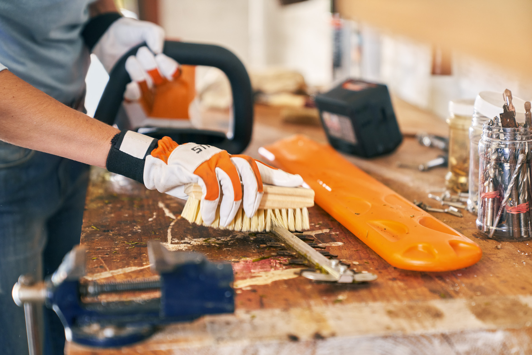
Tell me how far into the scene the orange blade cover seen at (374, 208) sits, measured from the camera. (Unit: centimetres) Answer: 77
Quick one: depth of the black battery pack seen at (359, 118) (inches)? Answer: 40
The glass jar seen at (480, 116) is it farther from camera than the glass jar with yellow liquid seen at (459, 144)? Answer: no
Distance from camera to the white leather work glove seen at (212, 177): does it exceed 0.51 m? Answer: yes
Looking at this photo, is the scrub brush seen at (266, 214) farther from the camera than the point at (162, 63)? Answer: no
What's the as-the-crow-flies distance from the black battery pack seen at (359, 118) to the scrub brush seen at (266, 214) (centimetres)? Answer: 35
